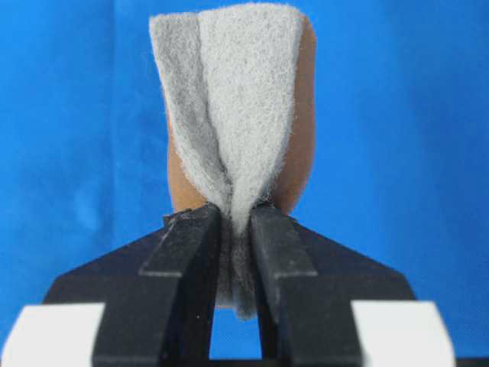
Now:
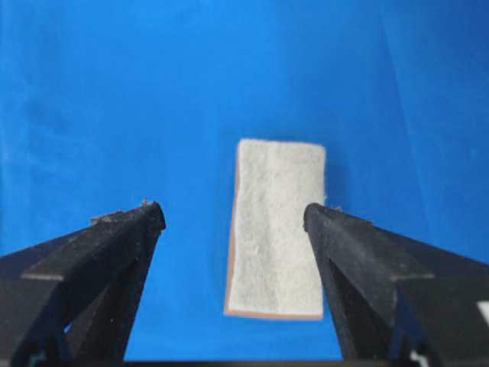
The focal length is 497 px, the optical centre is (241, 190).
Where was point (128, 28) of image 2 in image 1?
hidden
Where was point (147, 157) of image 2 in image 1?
hidden
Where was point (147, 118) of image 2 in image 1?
hidden
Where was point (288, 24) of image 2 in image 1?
[402, 33]
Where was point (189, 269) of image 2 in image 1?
hidden
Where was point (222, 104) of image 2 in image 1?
[334, 113]
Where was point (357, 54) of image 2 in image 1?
[478, 63]
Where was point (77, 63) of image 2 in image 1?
hidden
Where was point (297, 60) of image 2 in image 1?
[412, 69]
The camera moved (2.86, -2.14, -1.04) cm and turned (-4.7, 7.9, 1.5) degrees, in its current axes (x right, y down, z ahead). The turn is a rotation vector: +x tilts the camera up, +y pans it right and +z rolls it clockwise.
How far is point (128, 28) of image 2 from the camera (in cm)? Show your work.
Same point in image 1: hidden, so can't triangulate
Depth by eye ~ 36.7 cm
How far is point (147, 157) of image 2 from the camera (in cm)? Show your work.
Same point in image 1: hidden, so can't triangulate
Depth by eye ~ 33.8 cm
